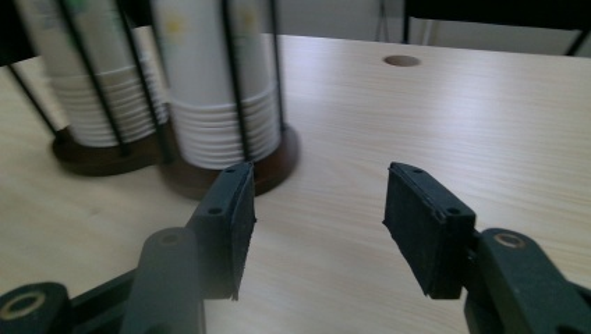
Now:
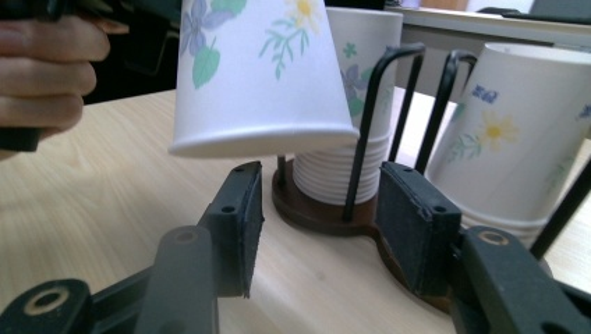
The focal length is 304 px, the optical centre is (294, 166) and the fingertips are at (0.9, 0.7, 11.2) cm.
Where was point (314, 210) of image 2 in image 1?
[94, 157]
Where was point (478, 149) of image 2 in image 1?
[173, 47]
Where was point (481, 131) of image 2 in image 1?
[164, 29]
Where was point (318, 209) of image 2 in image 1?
[97, 155]
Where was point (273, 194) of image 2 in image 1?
[51, 155]
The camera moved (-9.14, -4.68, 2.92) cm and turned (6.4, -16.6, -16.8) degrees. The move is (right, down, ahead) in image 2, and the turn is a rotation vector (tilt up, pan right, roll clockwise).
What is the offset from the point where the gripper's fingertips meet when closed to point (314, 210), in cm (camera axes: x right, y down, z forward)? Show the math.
Same point in image 1: (94, 157)
Lens distortion: small
Without the rotation = (94, 157) rotated by (-6.4, 16.6, 16.8) degrees = (207, 152)
Parallax in x = 207 - 314 = -107 px
Pixels from centre = 207 - 294 = -87 px
Depth = (focal length * move right - pixels from centre * move ahead) / parallax = (304 * (-9.14) - (-87) * 2.92) / (-107) = (-2778.56 - (-254.04)) / (-107) = -2524.52 / (-107) = 23.6 cm
Right of the camera = (x - centre x) * depth / focal length = (314 - 294) * 23.6 / 304 = 1.6 cm
Down from the camera = (y - centre y) * depth / focal length = (210 - 166) * 23.6 / 304 = 3.4 cm
Offset = (right, down, depth) - fingertips = (1.6, 3.4, 23.6) - (0.9, 0.7, 11.2) = (0.7, 2.7, 12.4) cm
Between the fingers? no
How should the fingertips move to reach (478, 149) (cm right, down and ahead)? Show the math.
Same point in image 1: (173, 47)
Lens distortion: small
Without the rotation = (173, 47) rotated by (-6.4, 16.6, 16.8) degrees = (299, 75)
Parallax in x = 299 - 478 = -179 px
Pixels from centre = 299 - 294 = 5 px
Depth = (focal length * move right - pixels from centre * move ahead) / parallax = (304 * (-9.14) - 5 * 2.92) / (-179) = (-2778.56 - 14.6) / (-179) = -2793.16 / (-179) = 15.6 cm
Right of the camera = (x - centre x) * depth / focal length = (478 - 294) * 15.6 / 304 = 9.4 cm
Down from the camera = (y - centre y) * depth / focal length = (149 - 166) * 15.6 / 304 = -0.9 cm
Offset = (right, down, depth) - fingertips = (9.4, -0.9, 15.6) - (0.9, 0.7, 11.2) = (8.5, -1.6, 4.4) cm
Between the fingers? no
